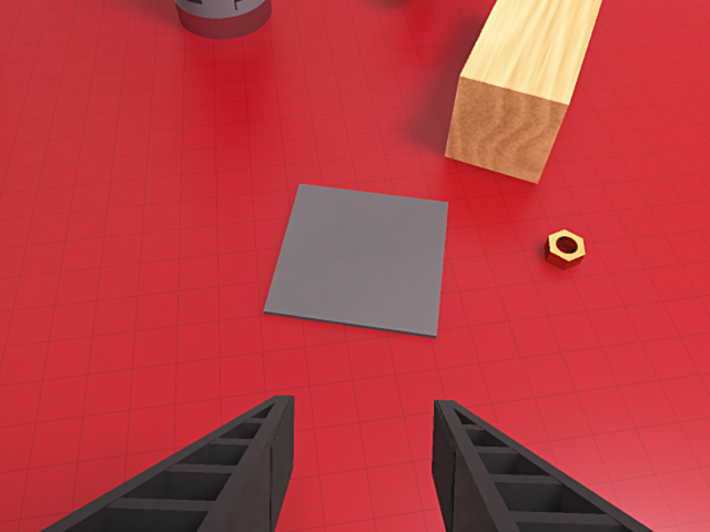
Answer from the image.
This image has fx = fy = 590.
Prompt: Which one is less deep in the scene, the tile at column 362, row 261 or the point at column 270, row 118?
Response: the tile at column 362, row 261

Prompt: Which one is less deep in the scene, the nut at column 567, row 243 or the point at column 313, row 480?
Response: the point at column 313, row 480

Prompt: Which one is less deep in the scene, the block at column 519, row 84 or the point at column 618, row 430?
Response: the point at column 618, row 430

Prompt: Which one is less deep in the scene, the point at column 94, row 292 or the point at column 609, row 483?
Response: the point at column 609, row 483

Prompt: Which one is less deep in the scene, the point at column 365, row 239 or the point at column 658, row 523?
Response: the point at column 658, row 523

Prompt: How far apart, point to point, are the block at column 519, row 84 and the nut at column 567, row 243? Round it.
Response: about 3 in

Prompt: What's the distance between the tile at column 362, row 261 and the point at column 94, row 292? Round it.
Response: about 5 in

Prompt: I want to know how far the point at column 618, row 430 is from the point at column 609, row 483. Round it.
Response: about 1 in

